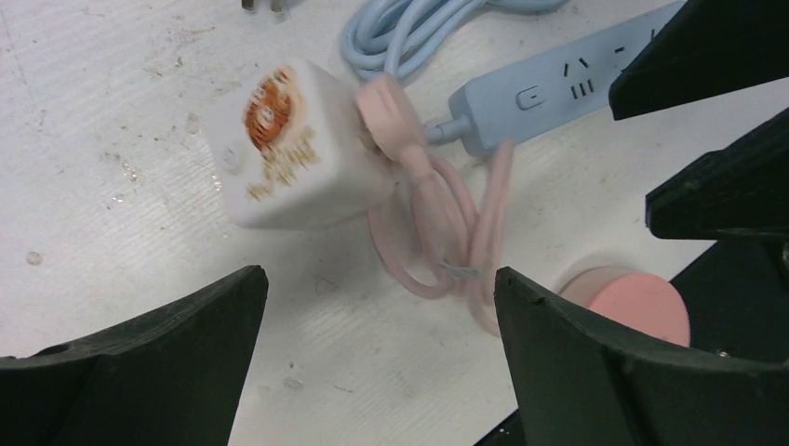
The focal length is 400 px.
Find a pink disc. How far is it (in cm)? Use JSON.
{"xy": [633, 301], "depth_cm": 26.1}
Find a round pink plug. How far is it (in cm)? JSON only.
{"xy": [391, 122], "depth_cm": 15.7}
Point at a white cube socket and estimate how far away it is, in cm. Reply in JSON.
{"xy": [299, 150], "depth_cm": 13.8}
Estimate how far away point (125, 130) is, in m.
0.20
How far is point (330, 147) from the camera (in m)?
0.13
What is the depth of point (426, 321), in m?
0.25
